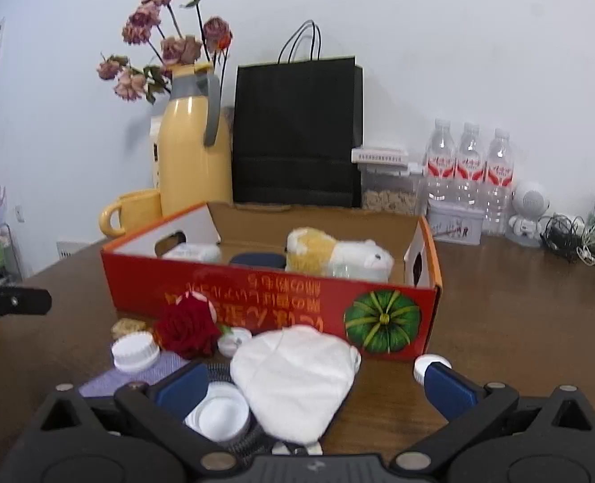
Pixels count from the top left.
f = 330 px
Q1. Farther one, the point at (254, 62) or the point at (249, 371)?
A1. the point at (254, 62)

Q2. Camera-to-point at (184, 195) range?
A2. 0.568 m

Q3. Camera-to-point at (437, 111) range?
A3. 0.623 m

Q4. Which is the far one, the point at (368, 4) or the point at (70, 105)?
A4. the point at (70, 105)

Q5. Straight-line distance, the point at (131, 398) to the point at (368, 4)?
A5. 0.799 m

